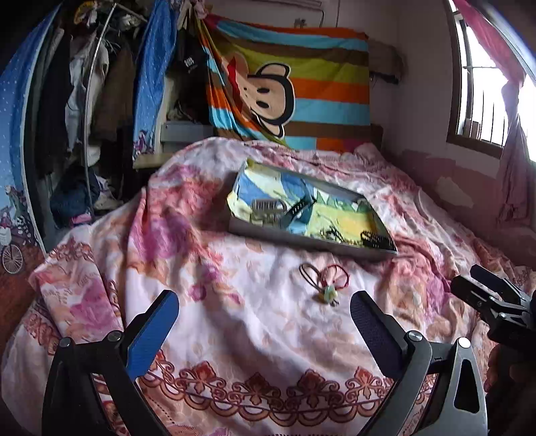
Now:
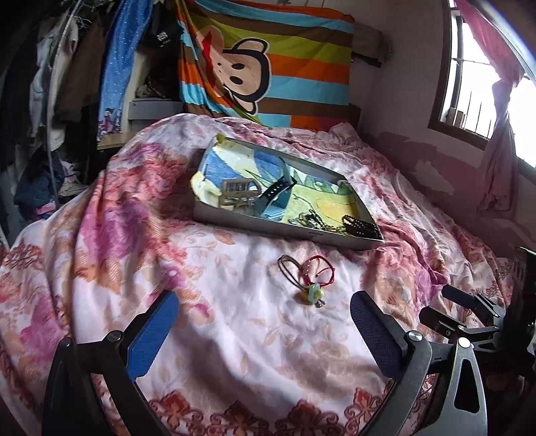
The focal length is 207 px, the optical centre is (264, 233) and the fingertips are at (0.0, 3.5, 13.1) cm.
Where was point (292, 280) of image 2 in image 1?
[311, 283]
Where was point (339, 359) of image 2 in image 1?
[345, 343]
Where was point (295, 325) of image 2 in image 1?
[311, 318]
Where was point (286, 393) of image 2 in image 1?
[297, 364]
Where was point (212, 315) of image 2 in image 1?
[242, 303]
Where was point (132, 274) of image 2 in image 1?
[177, 270]
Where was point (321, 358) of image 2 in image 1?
[330, 342]
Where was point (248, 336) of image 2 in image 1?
[270, 323]
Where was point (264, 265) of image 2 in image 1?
[288, 270]
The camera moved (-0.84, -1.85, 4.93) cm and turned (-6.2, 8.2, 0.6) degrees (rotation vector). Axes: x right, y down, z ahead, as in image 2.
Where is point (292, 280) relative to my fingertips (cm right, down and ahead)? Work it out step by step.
Same point in image 1: (311, 283)
Lens distortion: small
With the camera's turn undone = (311, 283) rotated by (6.2, -8.2, -0.6) degrees = (280, 259)
Parallax in y = 259 - 280 = -21 px
Pixels from centre = 259 - 233 = 26 px
Depth = (focal length · move down - pixels from centre · move ahead) / parallax = (207 · (-1.85) - 26 · 4.93) / (-21) = (-382.95 - 128.18) / (-21) = -511.13 / (-21) = 24.3 cm
Right of the camera = (x - centre x) · depth / focal length = (292 - 264) · 24.3 / 207 = 3.3 cm
Down from the camera = (y - centre y) · depth / focal length = (280 - 233) · 24.3 / 207 = 5.5 cm
From the fingertips = (right, down, depth) - fingertips = (3.3, 5.5, 24.3) - (0.0, 3.5, 13.1) = (3.3, 2.0, 11.2) cm
Would the fingertips close on that exact spot? no
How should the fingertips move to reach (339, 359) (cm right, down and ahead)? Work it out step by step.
Same point in image 1: (345, 343)
Lens distortion: too large to triangulate
Depth by eye ≈ 14.9 cm
Right of the camera ≈ 6.6 cm
Down from the camera ≈ 11.1 cm
From the fingertips = (right, down, depth) - fingertips = (6.6, 11.1, 14.9) - (0.0, 3.5, 13.1) = (6.6, 7.6, 1.8) cm
Would the fingertips close on that exact spot? no
